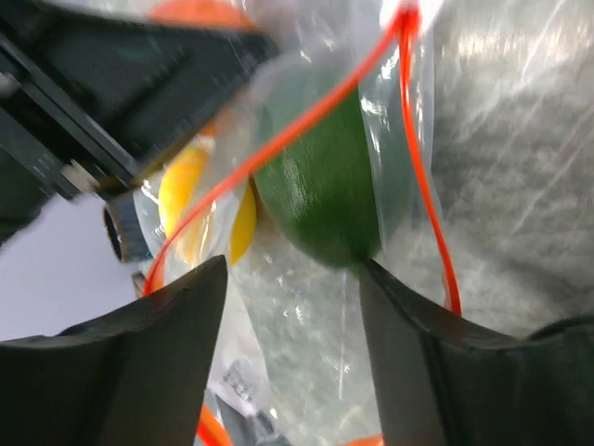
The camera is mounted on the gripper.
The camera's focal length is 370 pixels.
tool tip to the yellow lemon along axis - 9 cm
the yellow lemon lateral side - left
